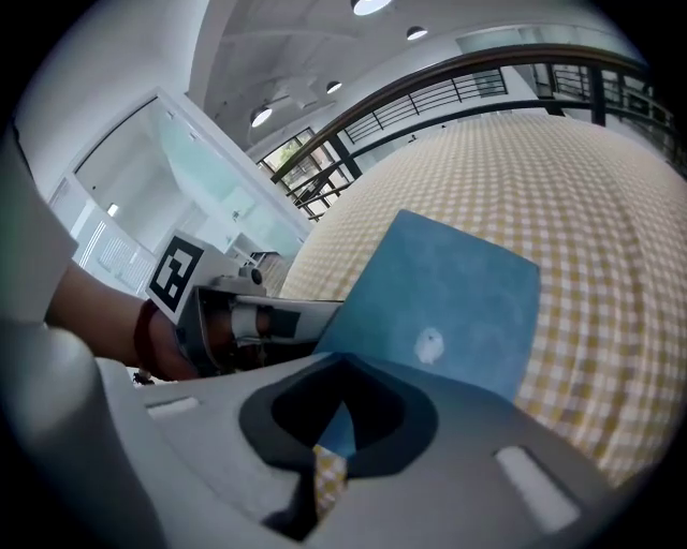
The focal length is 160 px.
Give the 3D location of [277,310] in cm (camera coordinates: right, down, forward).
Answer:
(-5.3, 2.9, 12.0)

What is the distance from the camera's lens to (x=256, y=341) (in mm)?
120

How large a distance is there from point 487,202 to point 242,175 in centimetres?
168.4

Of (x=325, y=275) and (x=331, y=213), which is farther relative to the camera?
(x=331, y=213)

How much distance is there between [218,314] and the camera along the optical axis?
4.68 inches

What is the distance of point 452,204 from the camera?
0.706ft

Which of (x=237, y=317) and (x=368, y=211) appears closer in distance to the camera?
(x=237, y=317)

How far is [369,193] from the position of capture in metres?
0.396

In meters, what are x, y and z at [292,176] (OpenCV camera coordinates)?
(-1.912, -3.519, 5.214)

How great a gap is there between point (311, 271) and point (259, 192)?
4.615 feet

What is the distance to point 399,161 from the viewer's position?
1.348 ft

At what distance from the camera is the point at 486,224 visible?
0.164 meters

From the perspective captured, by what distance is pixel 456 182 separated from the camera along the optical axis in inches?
9.14

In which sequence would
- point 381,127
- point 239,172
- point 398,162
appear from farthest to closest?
1. point 381,127
2. point 239,172
3. point 398,162

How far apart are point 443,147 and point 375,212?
282mm

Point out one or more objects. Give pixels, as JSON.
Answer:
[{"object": "cover", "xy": [451, 299]}]

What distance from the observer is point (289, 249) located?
75.83 inches
